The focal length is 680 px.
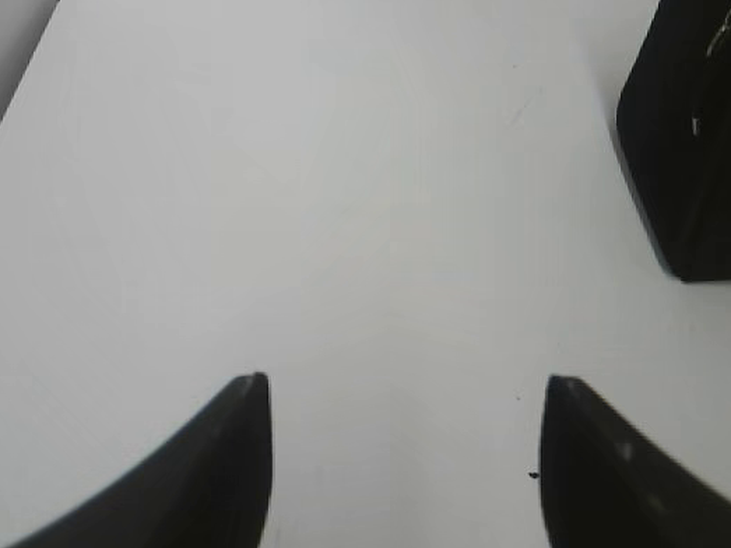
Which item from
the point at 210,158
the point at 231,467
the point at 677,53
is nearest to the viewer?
the point at 231,467

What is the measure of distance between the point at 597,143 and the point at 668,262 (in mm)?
116

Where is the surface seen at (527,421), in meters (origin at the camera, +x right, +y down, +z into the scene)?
(0.082, 0.074, 0.347)

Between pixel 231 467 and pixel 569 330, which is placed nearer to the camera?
pixel 231 467

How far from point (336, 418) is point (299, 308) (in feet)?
0.24

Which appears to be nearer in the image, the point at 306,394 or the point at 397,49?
the point at 306,394

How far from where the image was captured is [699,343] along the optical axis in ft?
1.23

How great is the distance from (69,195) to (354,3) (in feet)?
0.99

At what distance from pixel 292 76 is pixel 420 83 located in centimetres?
10.3

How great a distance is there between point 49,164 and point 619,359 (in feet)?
1.34

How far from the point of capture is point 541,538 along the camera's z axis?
0.31 metres

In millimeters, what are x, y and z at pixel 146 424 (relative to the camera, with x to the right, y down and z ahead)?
(-114, 78, 370)

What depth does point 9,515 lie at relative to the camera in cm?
34.6

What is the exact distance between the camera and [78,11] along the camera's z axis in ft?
2.09

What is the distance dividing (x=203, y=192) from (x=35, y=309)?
0.13 meters

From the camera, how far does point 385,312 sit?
401 millimetres

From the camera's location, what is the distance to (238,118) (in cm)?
52.0

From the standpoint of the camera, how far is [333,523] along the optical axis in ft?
1.09

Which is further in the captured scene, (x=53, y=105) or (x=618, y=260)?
(x=53, y=105)

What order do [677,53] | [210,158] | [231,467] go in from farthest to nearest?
1. [210,158]
2. [677,53]
3. [231,467]

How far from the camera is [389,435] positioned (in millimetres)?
355

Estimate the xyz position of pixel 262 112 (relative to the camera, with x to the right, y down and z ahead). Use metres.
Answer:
(-0.079, -0.123, 0.522)

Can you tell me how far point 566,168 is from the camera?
46.0cm
